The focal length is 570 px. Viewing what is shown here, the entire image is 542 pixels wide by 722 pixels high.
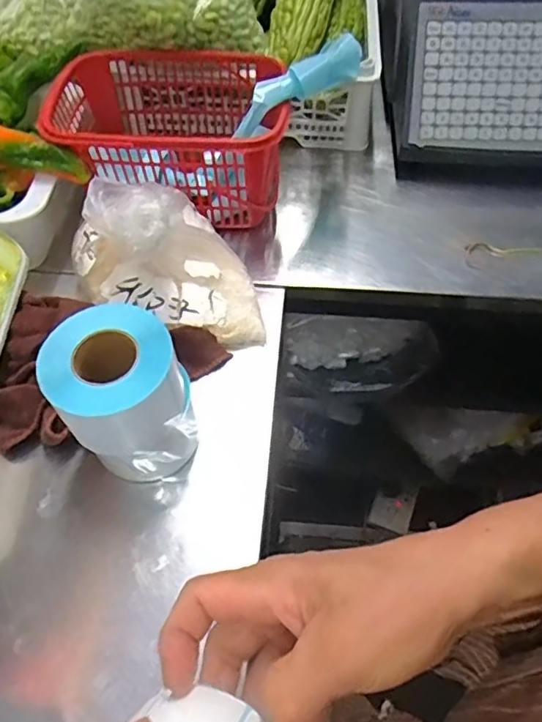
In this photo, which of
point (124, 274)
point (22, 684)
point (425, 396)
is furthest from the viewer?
point (425, 396)

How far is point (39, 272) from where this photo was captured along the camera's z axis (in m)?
0.56

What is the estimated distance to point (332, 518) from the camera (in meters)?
1.16

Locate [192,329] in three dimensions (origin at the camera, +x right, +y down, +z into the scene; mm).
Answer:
(-68, -27, 490)

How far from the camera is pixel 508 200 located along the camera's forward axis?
0.64 meters

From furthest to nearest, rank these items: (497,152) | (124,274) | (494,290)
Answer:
(497,152)
(494,290)
(124,274)

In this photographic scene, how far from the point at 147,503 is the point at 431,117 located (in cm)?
48.9

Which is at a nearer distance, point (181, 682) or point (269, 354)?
point (181, 682)

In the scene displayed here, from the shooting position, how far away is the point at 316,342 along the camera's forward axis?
0.73 meters

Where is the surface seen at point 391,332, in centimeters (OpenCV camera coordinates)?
(15.3, -3.6, 72.0)

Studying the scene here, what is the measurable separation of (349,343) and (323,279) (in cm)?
19.3

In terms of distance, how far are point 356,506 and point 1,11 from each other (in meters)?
0.93

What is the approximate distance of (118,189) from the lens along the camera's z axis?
45.4cm

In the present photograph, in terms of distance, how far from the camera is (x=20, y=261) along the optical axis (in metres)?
0.49

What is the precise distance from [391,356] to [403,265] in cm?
19.0

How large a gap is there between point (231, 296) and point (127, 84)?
275 millimetres

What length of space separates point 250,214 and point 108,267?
16.3 cm

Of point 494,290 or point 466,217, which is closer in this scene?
point 494,290

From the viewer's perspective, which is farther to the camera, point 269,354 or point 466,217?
point 466,217

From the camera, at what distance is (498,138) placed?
616 mm

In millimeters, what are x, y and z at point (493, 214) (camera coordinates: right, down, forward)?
(247, -162, 630)

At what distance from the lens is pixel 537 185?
0.63m

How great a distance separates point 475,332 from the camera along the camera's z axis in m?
0.63
